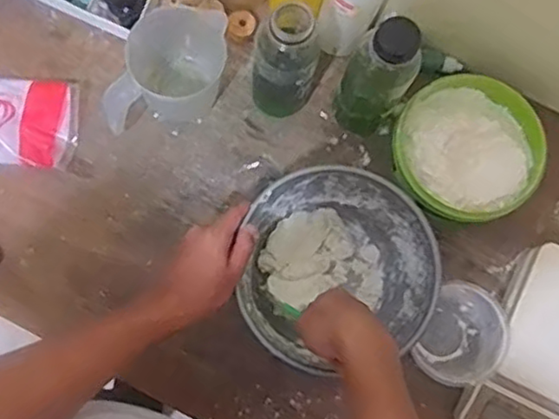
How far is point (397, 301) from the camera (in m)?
0.621
